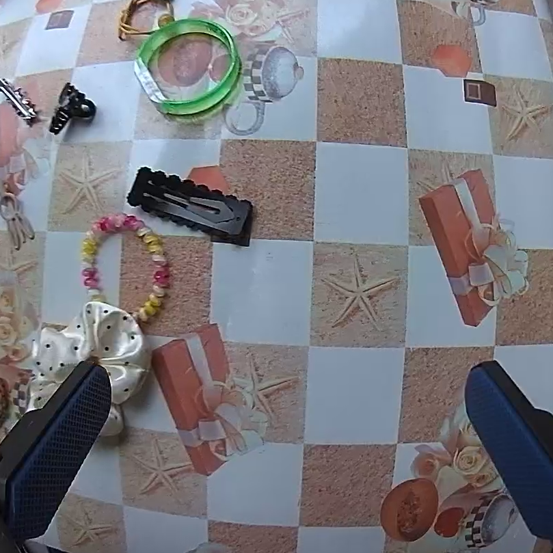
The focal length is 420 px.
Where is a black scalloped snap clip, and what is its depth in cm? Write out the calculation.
Pixel: (189, 204)
Endpoints: (186, 225), (200, 185)
Apparent span = √((200 − 186)² + (225 − 185)²) = 42 px
True span ≈ 2.8 cm
Distance = focal length × true span ÷ apparent span = 420 × 2.8 ÷ 42 = 28.0 cm
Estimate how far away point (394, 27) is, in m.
0.285
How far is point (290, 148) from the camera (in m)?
0.276
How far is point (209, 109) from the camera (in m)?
0.280
